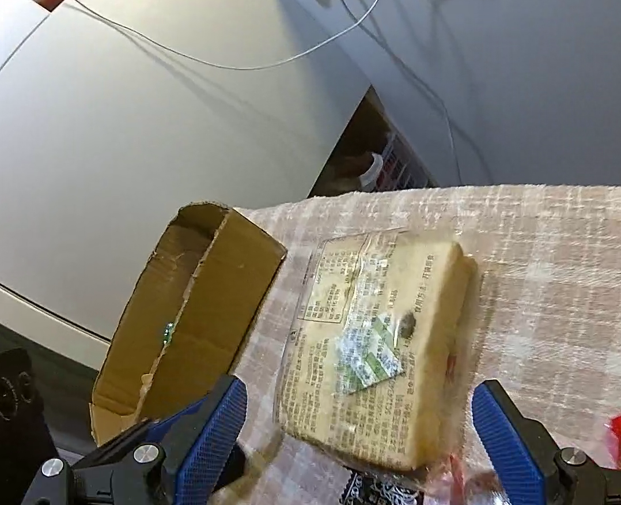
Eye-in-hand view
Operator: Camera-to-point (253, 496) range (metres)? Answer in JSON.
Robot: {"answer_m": 0.191}
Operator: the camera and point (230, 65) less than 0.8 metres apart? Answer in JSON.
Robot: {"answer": true}
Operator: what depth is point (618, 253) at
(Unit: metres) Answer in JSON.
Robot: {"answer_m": 0.115}
